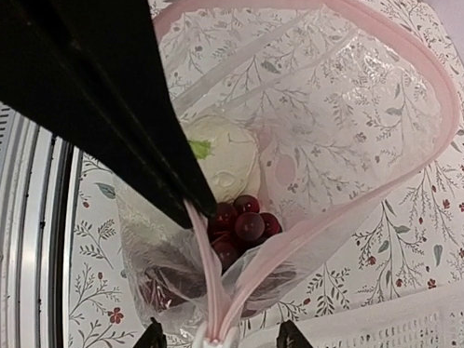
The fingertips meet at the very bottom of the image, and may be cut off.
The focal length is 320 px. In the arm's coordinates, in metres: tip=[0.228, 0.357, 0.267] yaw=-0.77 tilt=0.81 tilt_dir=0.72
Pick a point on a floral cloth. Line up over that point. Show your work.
Floral cloth: pixel (440, 231)
Where the gripper would land: (201, 303)
Gap right in the image: about 0.345 m
Gap up in the image: about 0.067 m
Image right, in the arm's axes = (cos(yaw), sin(yaw)) = (cos(-0.77), sin(-0.77)) = (0.718, -0.696)
Image up, in the arm's axes = (-sin(yaw), cos(yaw)) = (0.696, 0.718)
Move = gap right * image right + gap up * image up = 0.345 * (0.718, -0.696) + 0.067 * (0.696, 0.718) = (0.294, -0.192) m
Target = tip + move = (0.228, 0.357) + (0.294, -0.192) = (0.522, 0.165) m
Length of the move = sqrt(0.294^2 + (-0.192)^2) = 0.351 m
Already lined up (within 0.02 m)? 0.351 >= 0.02, so no
